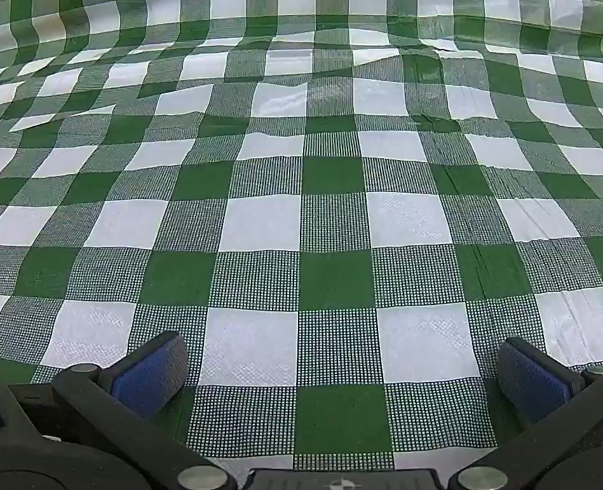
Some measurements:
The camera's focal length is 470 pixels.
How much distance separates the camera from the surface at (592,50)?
I'd estimate 354mm.

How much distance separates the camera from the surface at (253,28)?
I'd estimate 383mm.

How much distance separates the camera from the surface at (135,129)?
I'd estimate 264mm.

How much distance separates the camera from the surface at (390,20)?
I'd estimate 375mm.

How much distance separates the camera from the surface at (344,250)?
I'd estimate 185mm.

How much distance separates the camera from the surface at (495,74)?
I'd estimate 290mm.

